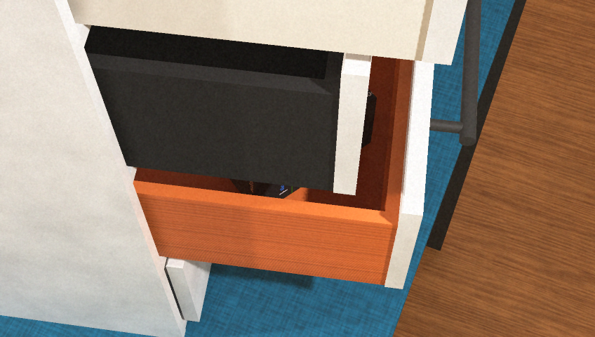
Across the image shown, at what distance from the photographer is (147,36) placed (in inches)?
19.88

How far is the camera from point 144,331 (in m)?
0.67

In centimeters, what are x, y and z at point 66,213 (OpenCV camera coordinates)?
(-13.6, 2.7, 49.3)

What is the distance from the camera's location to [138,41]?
1.652 ft

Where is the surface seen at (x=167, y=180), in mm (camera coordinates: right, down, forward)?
(-93, 9, 594)

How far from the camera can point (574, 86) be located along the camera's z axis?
6.062 ft

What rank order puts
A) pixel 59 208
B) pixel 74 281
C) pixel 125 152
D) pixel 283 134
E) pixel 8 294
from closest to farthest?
pixel 283 134, pixel 125 152, pixel 59 208, pixel 74 281, pixel 8 294

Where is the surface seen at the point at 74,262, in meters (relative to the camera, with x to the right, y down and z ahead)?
(-0.149, 0.063, 0.559)

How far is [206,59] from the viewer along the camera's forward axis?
496 mm

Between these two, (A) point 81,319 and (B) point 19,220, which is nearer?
(B) point 19,220

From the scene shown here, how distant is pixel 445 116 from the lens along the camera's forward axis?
0.78 meters

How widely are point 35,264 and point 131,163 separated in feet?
0.52

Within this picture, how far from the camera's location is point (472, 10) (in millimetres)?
595

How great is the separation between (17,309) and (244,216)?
0.881 feet

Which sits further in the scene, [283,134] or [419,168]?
[419,168]

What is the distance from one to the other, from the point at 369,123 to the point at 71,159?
0.23m

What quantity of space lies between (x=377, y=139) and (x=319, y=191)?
61 mm

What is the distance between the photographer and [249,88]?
0.38 meters

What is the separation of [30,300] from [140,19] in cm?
36.1

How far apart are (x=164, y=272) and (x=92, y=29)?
0.17 m

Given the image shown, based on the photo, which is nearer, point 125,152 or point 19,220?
point 125,152

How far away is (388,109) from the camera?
62.4 cm

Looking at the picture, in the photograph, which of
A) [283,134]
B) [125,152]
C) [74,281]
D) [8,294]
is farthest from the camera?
[8,294]
